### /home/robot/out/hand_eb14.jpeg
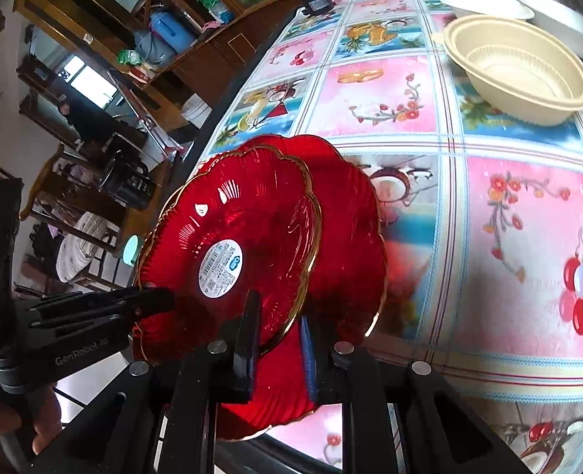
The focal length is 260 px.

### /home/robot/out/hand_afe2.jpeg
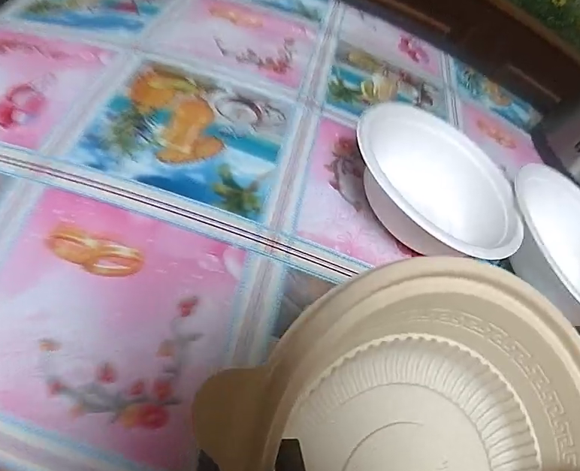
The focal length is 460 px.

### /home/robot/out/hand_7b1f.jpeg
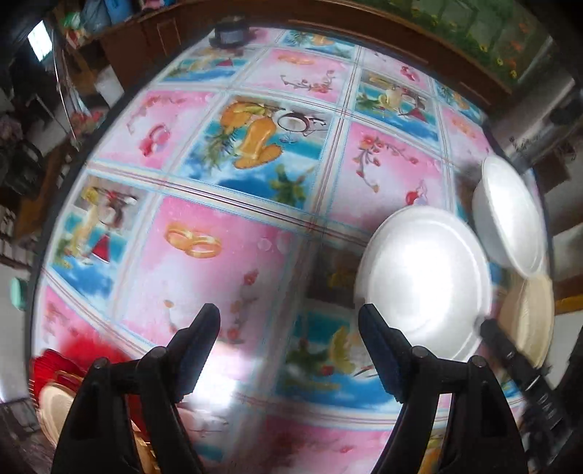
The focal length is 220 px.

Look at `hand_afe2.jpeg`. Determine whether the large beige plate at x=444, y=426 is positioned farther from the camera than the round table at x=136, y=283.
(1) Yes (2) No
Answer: 2
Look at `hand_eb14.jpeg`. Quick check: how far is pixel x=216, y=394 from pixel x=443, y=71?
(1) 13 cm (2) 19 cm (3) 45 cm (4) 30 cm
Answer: 4
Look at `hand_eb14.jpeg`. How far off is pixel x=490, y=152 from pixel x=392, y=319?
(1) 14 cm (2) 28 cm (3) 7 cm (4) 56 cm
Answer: 1
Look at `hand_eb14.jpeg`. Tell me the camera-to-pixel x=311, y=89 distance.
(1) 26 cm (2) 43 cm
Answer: 1
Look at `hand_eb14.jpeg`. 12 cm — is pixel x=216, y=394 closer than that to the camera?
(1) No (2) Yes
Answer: 2
